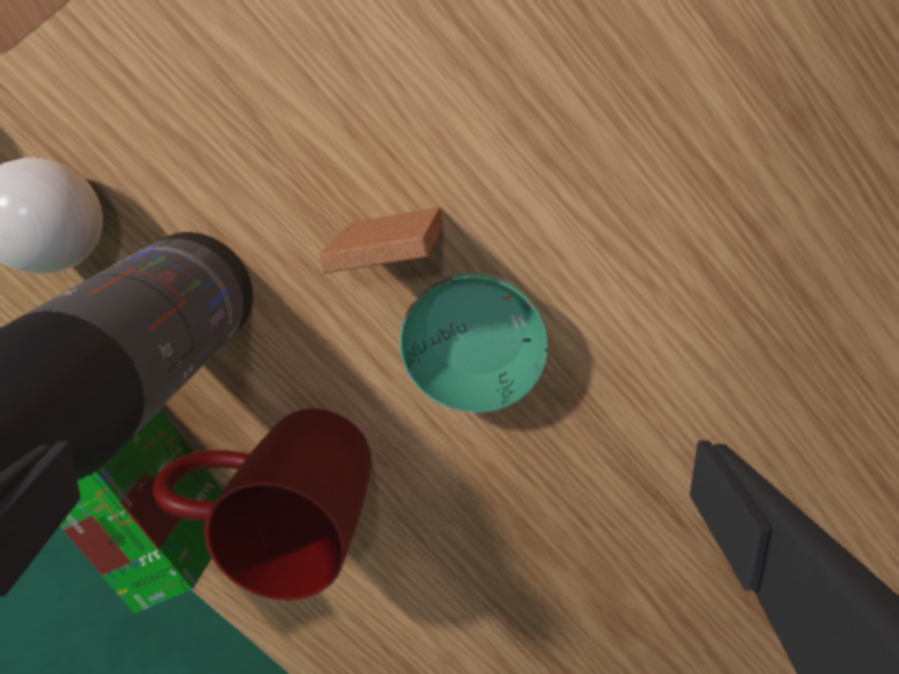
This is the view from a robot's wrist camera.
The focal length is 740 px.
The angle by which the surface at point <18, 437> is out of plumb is 25 degrees.
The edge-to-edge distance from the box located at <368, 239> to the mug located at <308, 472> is 10 cm.
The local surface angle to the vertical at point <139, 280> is 0 degrees.
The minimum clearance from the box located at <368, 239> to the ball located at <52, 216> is 12 cm.
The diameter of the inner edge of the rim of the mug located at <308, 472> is 7 cm.
